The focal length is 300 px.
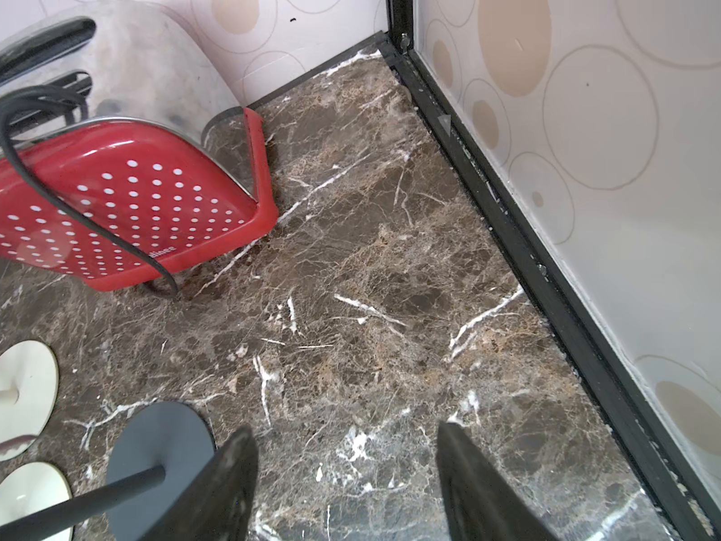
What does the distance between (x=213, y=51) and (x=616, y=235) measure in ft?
1.648

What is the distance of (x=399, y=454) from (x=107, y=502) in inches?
10.42

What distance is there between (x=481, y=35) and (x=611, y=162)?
0.187 meters

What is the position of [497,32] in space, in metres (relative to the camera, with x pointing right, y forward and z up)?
(0.133, 0.300, 0.216)

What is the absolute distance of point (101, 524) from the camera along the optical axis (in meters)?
0.321

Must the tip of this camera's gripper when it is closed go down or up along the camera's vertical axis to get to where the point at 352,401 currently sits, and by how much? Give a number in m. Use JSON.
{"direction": "down", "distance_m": 0.074}

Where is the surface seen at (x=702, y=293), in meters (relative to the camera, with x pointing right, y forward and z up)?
(0.235, 0.220, -0.015)

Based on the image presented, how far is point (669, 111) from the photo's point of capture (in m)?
0.191

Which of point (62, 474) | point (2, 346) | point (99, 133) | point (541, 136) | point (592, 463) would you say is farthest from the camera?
point (2, 346)

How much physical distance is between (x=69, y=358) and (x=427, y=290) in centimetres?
47.5

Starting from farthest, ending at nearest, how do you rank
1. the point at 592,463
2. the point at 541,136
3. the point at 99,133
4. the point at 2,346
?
the point at 2,346, the point at 541,136, the point at 592,463, the point at 99,133

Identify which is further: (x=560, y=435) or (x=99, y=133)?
(x=560, y=435)

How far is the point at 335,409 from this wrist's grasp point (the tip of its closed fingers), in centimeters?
23.0

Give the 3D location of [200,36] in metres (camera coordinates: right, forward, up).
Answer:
(-0.208, 0.379, 0.282)

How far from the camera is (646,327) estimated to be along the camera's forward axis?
0.278 m

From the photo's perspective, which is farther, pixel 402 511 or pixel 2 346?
pixel 2 346

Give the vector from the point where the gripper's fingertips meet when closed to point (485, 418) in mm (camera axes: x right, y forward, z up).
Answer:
(117, 188, -76)

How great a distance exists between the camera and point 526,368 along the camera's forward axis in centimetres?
28.8

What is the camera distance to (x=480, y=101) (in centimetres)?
37.8

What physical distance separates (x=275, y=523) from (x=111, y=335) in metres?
0.303

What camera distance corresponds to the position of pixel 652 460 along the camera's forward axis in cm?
28.4

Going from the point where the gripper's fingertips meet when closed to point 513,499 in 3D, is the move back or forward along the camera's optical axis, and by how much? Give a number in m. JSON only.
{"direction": "back", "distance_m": 0.029}

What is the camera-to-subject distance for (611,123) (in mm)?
229

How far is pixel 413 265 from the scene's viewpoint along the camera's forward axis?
33.5cm

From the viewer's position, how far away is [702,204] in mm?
196

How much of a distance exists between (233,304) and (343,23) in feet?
1.317

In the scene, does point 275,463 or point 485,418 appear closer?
point 485,418
